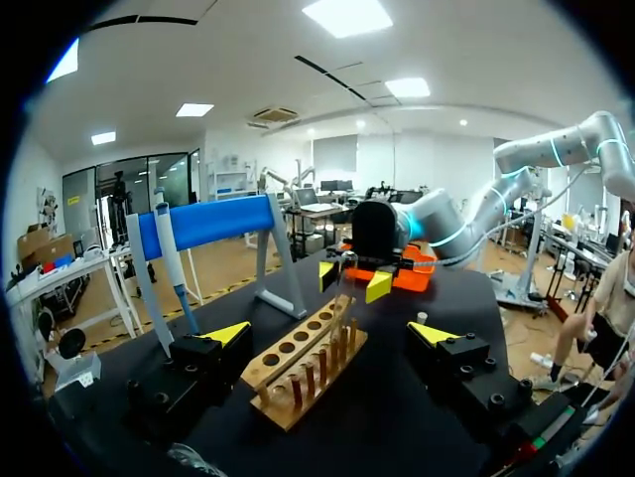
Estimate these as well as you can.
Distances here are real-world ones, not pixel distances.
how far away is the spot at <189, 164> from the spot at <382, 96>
Just about 16.7 ft.
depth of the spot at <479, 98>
Approximately 6.5 ft.
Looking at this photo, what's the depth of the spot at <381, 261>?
I'd estimate 1.0 ft.
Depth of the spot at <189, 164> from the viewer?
It's about 14.9 ft away.
